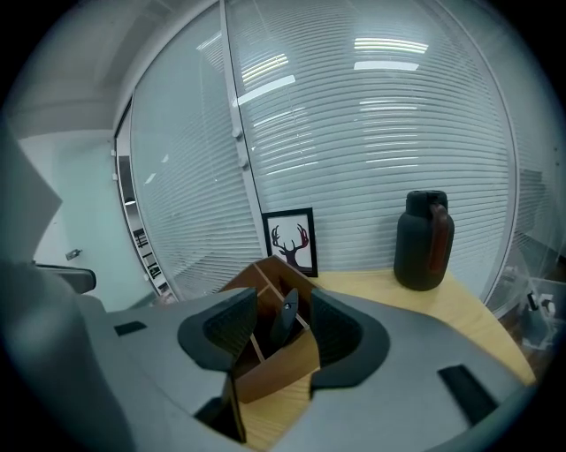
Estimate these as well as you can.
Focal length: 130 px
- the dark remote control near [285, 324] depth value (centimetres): 9
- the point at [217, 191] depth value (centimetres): 48
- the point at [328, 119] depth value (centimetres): 30
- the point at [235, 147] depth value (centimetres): 41
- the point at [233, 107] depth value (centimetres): 33
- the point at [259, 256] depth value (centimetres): 49
